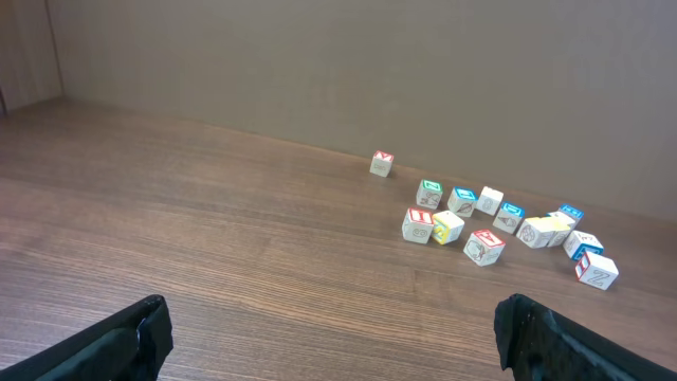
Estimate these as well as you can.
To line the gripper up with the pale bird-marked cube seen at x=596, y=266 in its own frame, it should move 30.8 centimetres right and 18.8 centimetres down.
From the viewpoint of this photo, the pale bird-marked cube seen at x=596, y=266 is 40.9 centimetres away.
